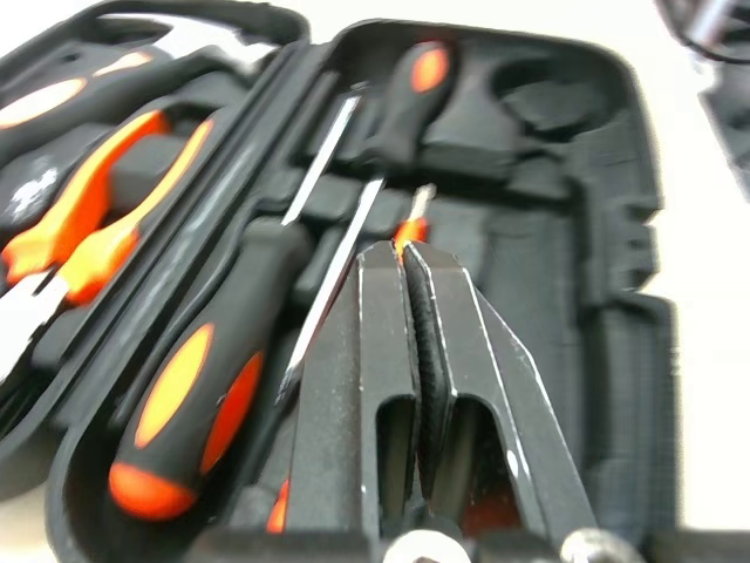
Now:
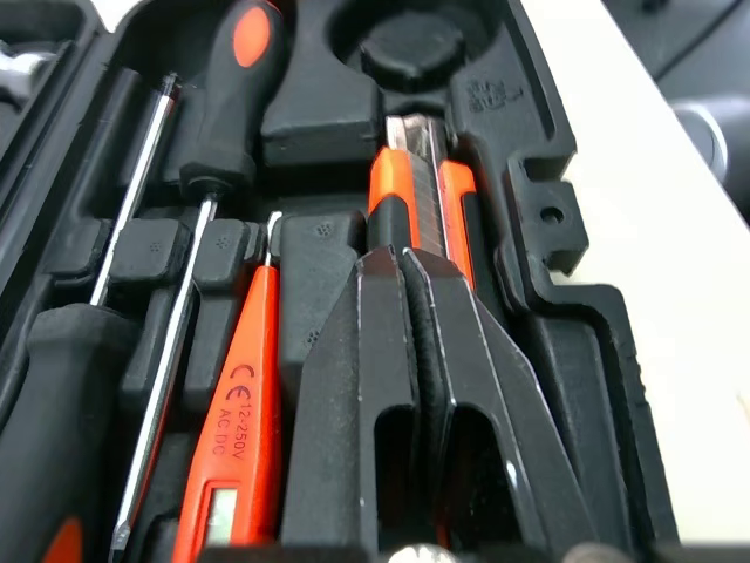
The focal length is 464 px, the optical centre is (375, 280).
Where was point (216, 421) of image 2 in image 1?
hidden
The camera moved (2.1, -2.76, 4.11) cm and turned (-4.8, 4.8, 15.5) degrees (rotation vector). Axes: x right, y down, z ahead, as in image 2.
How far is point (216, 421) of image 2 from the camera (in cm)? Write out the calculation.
In image 1: hidden, so can't triangulate
Depth ≈ 9.4 cm
